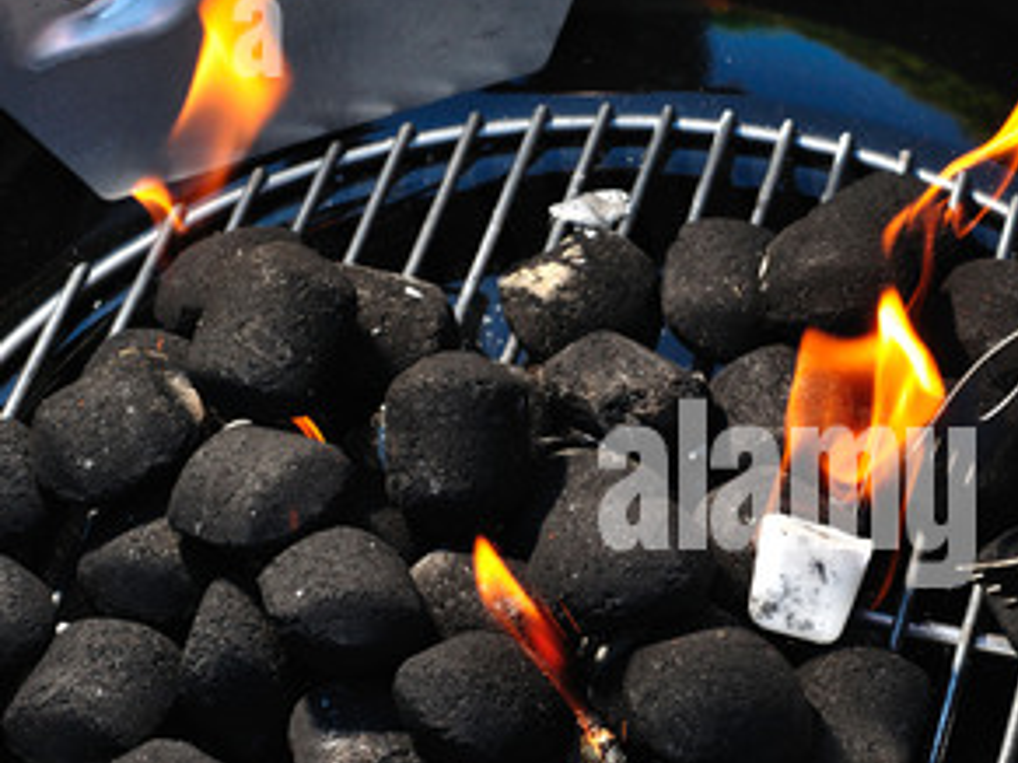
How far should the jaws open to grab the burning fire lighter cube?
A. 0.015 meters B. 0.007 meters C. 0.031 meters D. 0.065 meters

C.

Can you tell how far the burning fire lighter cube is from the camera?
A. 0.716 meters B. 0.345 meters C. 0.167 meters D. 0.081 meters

A.

